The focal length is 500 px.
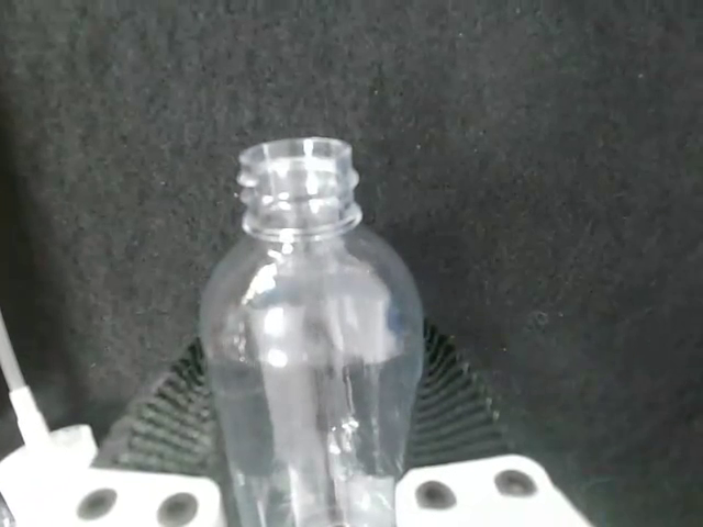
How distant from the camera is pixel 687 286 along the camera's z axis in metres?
0.136

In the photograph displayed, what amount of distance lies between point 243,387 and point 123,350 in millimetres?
57

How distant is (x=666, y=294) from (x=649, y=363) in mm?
20

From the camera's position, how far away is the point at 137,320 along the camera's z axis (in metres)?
0.135

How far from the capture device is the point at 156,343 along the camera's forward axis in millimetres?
136

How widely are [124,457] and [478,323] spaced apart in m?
0.092

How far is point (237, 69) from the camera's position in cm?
12.5

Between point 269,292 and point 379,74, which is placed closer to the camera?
point 269,292

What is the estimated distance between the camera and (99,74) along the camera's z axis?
12.5 cm

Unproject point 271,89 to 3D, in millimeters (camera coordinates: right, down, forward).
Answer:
(-19, -42, 126)

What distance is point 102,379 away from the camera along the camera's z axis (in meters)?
0.138

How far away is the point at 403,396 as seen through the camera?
10.3 centimetres

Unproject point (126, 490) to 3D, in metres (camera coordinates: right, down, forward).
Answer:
(-0.033, 0.036, 0.076)

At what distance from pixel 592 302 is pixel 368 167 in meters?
0.071

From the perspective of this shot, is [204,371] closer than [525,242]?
Yes

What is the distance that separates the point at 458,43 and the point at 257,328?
0.086 m

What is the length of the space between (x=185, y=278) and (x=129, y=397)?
0.123ft

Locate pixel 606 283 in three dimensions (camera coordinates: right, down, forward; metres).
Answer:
(0.071, 0.007, 0.136)

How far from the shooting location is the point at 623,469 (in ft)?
0.473

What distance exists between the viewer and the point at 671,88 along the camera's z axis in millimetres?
127

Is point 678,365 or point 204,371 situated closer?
point 204,371
